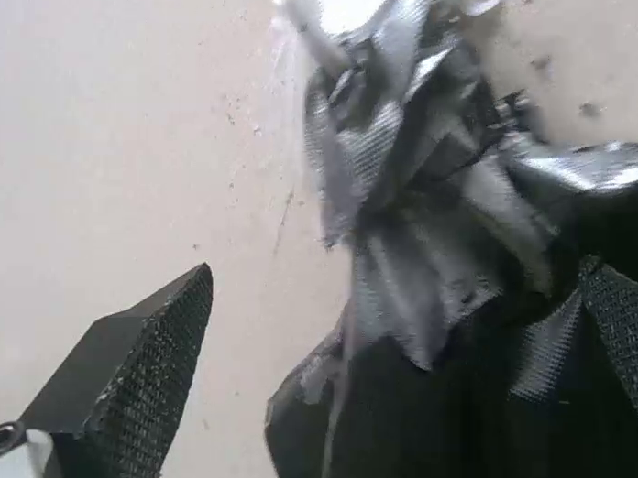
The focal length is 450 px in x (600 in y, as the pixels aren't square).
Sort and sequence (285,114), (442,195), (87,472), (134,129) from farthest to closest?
(134,129) → (285,114) → (442,195) → (87,472)

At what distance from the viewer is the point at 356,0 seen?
12.6 centimetres

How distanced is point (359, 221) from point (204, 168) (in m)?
0.151

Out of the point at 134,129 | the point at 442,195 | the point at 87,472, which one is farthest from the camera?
the point at 134,129

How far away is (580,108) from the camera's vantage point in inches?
4.58

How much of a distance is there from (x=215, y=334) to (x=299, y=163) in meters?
0.120

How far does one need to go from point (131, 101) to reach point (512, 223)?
26.6cm

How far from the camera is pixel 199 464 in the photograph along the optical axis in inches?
13.11

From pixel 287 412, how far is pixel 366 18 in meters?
0.147

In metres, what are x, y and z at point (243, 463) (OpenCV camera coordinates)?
(-0.048, 0.109, 0.288)

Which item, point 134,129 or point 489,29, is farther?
point 134,129

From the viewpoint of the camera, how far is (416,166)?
0.400 ft

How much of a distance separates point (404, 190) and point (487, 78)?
0.125 ft

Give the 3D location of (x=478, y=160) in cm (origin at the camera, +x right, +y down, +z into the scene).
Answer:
(4.2, -1.6, 11.6)

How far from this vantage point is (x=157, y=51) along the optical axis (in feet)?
0.883

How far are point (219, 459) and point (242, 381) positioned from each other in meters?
0.067

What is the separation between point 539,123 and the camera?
12.4cm

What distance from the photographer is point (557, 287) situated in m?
0.108

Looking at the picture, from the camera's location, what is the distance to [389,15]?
11.9cm

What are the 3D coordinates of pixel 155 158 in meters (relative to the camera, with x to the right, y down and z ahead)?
(-0.103, -0.038, 0.294)

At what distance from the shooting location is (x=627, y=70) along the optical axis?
0.353 ft

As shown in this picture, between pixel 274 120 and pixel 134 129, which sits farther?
pixel 134 129

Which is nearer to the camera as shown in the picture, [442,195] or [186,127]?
[442,195]
